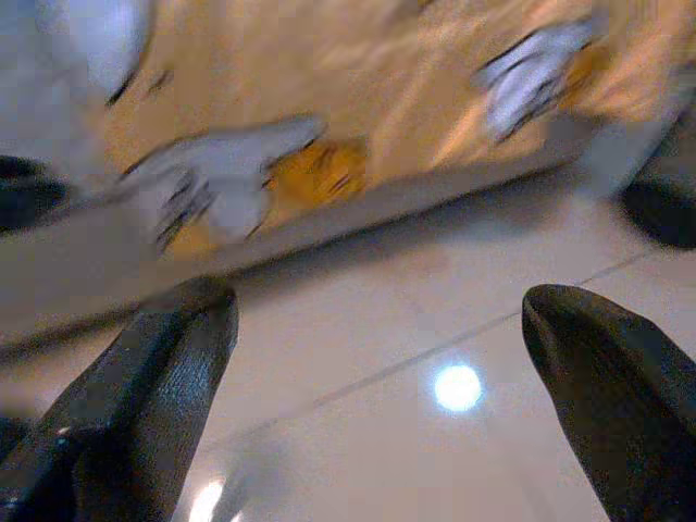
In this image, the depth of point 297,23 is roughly 45 cm.
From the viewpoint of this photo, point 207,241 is 59 cm away.
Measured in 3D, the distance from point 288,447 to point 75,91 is 54 cm.
